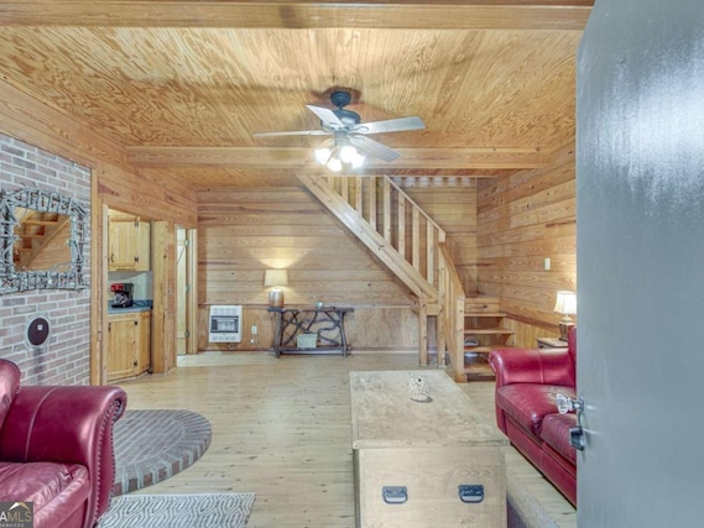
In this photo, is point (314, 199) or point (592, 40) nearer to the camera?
point (592, 40)

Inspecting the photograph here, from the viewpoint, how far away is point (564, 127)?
323 cm

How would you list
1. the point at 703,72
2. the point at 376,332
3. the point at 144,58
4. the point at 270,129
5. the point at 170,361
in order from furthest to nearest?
the point at 376,332 > the point at 170,361 > the point at 270,129 > the point at 144,58 > the point at 703,72

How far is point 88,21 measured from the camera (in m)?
1.65

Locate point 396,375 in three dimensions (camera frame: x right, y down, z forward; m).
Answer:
(0.31, 0.78, 2.57)

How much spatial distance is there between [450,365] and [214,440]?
3133mm

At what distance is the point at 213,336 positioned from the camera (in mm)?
5559

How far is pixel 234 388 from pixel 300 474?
6.23ft

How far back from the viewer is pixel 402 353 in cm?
557

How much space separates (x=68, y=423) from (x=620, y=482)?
2.14m

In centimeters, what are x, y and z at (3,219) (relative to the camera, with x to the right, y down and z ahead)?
(-224, -29, 234)

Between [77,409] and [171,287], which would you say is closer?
[77,409]

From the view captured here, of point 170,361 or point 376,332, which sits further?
point 376,332

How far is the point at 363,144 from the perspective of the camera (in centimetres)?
279

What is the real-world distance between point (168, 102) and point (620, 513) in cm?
322

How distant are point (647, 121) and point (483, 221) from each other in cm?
502

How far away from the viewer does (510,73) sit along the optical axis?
232 cm

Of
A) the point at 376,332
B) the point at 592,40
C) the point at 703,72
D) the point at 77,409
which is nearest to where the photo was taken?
the point at 703,72

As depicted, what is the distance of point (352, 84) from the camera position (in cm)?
245

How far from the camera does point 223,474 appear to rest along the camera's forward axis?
239cm

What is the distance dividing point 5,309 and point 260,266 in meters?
3.44

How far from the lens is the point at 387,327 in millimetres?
5632

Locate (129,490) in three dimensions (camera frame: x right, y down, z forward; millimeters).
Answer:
(-1346, 1368, 2206)
